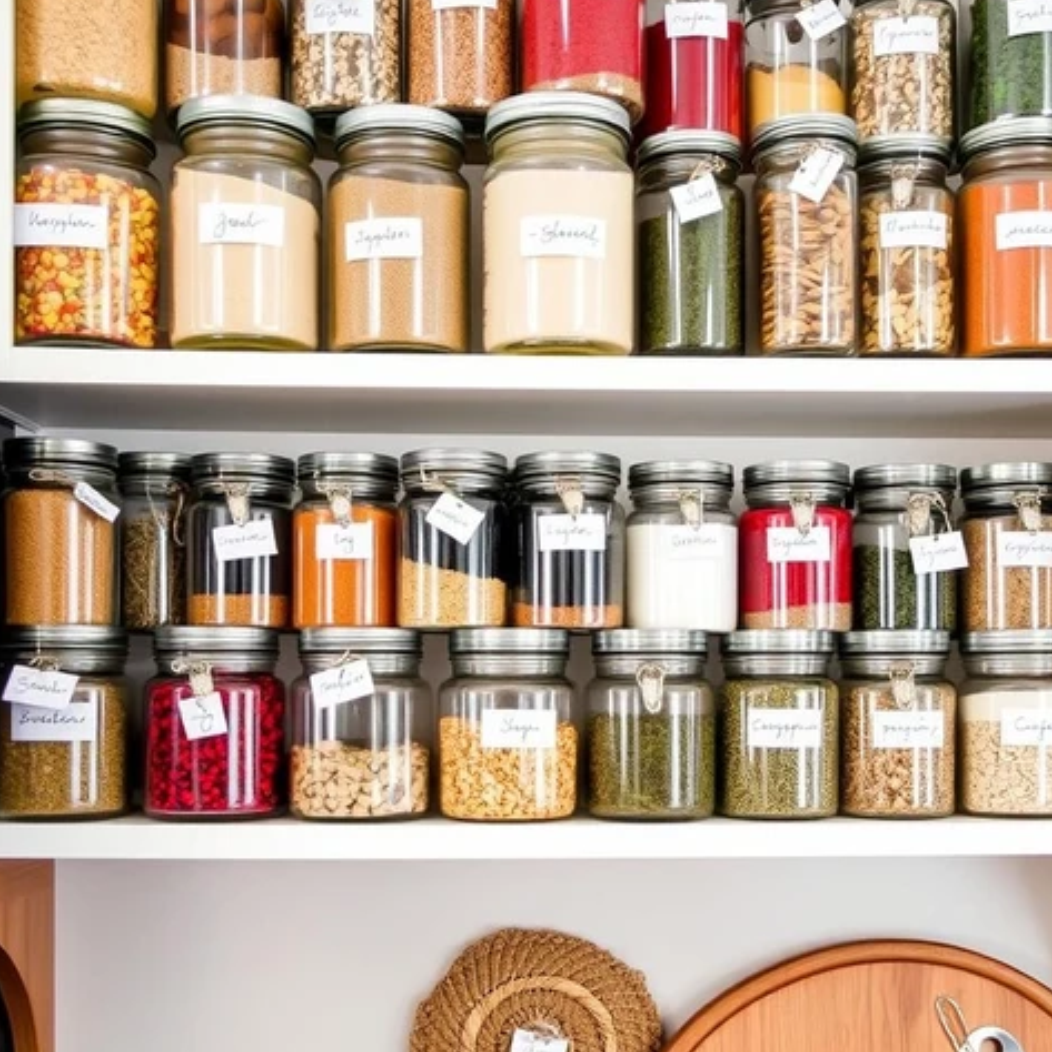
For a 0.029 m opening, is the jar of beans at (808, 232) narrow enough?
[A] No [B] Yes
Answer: [A] No
